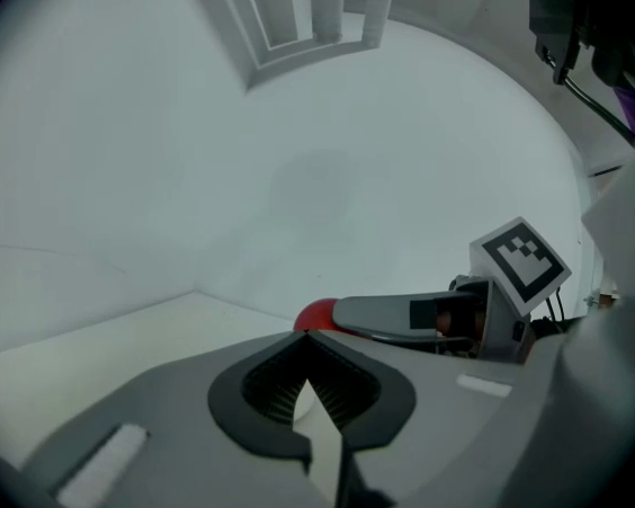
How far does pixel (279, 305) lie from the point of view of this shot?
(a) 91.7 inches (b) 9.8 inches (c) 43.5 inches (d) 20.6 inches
(d)
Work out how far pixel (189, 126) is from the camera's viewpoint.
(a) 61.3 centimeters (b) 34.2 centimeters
(b)
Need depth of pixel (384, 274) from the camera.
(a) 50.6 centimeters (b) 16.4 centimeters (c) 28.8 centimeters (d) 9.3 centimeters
(a)
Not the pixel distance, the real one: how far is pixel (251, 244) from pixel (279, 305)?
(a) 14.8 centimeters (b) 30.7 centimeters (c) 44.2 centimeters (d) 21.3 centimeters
(d)
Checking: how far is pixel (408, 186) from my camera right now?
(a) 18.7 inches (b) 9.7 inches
(a)
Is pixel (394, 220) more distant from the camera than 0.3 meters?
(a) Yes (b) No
(a)
